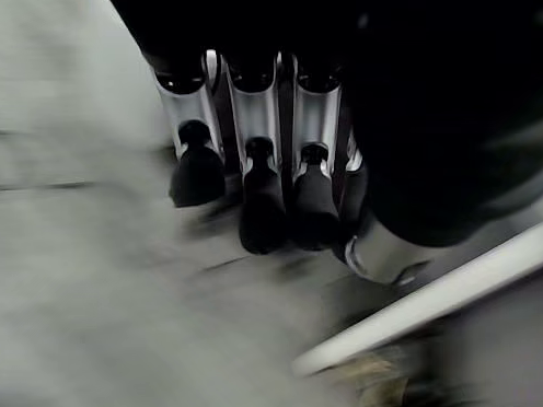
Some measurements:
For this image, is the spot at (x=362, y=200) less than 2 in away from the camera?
No
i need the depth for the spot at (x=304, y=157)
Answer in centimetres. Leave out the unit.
13.8
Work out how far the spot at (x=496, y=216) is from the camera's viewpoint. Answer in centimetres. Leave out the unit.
7.6
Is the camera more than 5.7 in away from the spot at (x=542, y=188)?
No
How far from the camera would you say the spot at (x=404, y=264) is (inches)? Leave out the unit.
4.4
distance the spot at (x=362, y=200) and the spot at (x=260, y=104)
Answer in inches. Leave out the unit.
2.2
